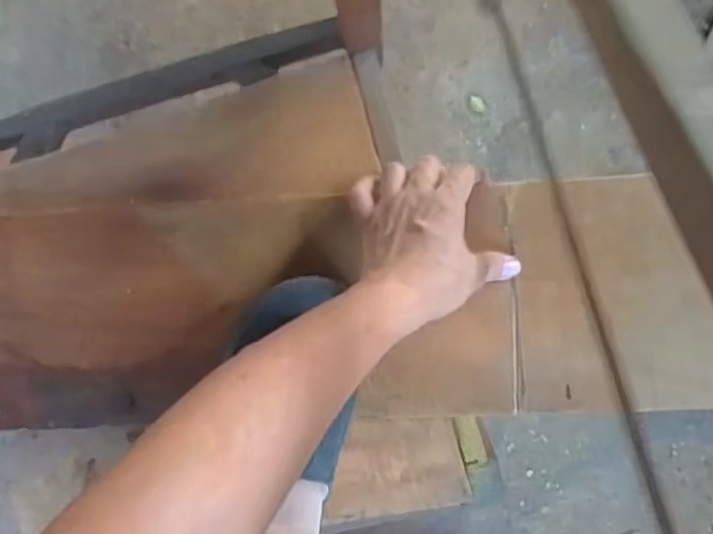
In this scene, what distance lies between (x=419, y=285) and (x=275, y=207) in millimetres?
149

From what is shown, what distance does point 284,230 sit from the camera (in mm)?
467

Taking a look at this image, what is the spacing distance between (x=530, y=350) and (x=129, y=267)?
31.1cm

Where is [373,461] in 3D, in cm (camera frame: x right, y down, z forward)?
(1.1, 15.1, 50.1)

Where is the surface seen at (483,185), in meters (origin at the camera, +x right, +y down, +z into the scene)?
(0.094, -0.062, 0.472)

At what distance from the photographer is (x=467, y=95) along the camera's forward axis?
0.902m

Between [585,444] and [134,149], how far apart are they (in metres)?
0.775

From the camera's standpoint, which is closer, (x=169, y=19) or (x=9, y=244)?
(x=9, y=244)

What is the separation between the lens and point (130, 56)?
0.927 meters

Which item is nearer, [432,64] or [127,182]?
[127,182]

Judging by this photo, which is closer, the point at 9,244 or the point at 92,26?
the point at 9,244

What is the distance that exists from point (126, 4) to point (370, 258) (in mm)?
725

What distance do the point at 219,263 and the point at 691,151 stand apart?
32.8cm

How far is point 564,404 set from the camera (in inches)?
18.97

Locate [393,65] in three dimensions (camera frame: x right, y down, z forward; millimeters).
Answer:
(52, -296, 896)

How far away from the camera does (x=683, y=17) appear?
87.8cm

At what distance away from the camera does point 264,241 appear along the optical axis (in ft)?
1.523

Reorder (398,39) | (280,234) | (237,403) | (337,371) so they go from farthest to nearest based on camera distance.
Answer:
(398,39)
(280,234)
(337,371)
(237,403)

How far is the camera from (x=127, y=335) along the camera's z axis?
1.599ft

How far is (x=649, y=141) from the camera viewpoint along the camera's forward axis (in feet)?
0.791

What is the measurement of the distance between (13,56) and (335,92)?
70.7cm

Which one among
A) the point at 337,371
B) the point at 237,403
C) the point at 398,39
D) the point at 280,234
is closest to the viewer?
the point at 237,403

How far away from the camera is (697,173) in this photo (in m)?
0.215
